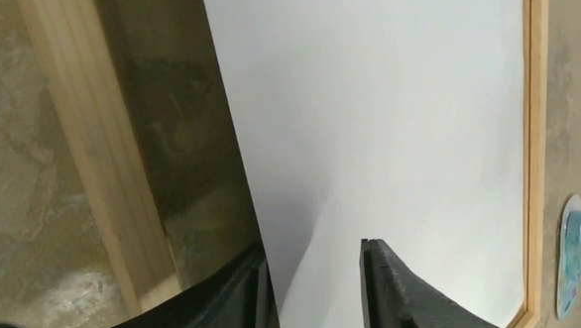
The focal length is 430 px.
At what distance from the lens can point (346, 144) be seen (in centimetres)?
20.6

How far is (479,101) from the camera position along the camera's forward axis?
0.284 metres

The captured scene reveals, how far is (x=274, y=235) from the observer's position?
0.184m

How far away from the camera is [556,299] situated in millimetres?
476

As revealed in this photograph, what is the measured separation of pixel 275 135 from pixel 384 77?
0.075 meters

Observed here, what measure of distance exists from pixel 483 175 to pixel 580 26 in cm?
24.3

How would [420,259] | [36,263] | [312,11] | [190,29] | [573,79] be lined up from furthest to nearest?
1. [573,79]
2. [420,259]
3. [312,11]
4. [190,29]
5. [36,263]

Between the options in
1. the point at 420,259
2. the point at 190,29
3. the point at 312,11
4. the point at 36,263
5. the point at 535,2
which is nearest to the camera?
the point at 36,263

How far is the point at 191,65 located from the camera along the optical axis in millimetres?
166

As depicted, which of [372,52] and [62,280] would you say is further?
[372,52]

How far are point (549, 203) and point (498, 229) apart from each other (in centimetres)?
13.9

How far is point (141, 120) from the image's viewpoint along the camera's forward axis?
157 mm

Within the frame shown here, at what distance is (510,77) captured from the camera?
311mm

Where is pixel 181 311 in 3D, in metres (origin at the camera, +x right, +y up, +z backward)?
(-0.021, -0.029, -0.086)

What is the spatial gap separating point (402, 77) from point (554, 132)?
10.69 inches

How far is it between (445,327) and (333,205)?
0.136 m

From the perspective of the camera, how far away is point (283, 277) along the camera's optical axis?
191 millimetres

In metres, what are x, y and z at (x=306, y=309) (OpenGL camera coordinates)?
(0.008, -0.070, -0.202)

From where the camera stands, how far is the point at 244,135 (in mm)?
169

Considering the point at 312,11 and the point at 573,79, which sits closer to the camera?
the point at 312,11

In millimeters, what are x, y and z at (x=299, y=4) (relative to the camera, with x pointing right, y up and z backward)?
(4, 66, -179)

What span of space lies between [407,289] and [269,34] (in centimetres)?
11.7

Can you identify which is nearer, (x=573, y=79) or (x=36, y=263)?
(x=36, y=263)
